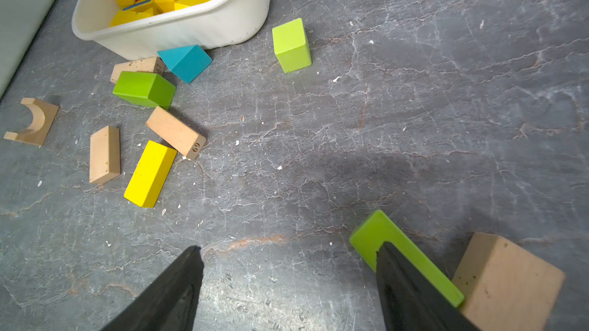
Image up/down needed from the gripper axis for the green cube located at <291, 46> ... up
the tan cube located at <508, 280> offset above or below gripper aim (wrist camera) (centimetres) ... 2.5 down
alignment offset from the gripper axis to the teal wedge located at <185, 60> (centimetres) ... 11.4 left; 5.3 up
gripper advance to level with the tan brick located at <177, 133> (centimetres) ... 14.5
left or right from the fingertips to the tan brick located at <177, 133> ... left
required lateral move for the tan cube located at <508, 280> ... right
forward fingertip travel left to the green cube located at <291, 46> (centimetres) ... 15.0
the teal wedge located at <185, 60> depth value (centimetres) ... 24.2
